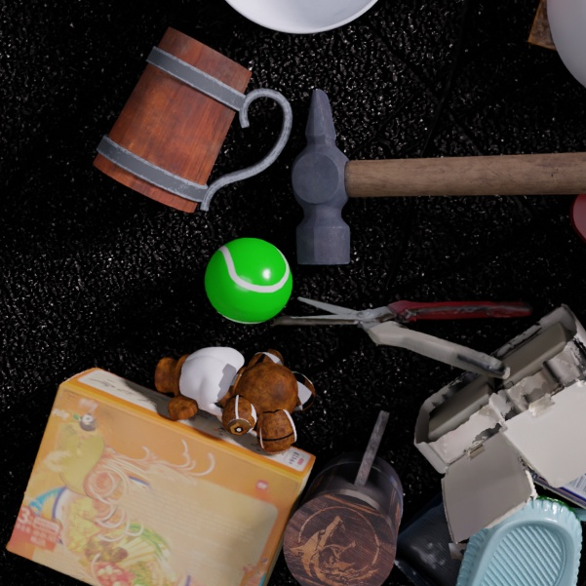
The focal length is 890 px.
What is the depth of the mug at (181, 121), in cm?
65.9
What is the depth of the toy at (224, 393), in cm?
68.6
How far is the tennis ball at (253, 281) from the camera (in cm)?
67.6
